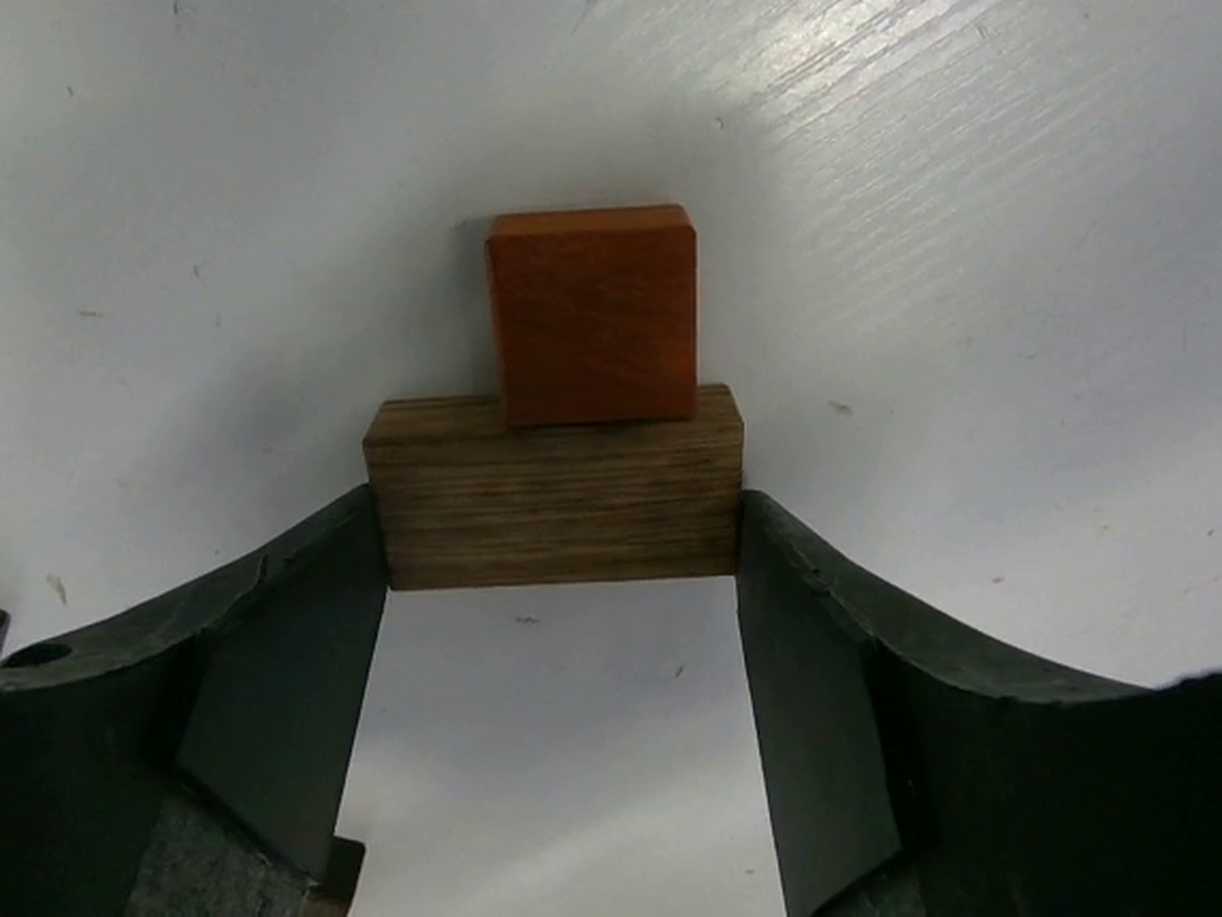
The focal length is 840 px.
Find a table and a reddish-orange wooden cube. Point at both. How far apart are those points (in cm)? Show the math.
Table: pixel (851, 150), depth ≈ 12.5 cm
Reddish-orange wooden cube: pixel (593, 312), depth ≈ 12.2 cm
Offset in the image plane ≈ 4.6 cm
Depth offset = 12.5 - 12.2 = 0.3 cm
Total distance = √(offset in the image plane² + depth offset²) = √(4.6² + 0.3²) = 4.6 cm
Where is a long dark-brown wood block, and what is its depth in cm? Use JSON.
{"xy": [557, 489], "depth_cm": 13.3}
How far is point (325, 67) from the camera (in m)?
0.119
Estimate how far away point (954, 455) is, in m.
0.148
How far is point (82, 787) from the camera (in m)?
0.061
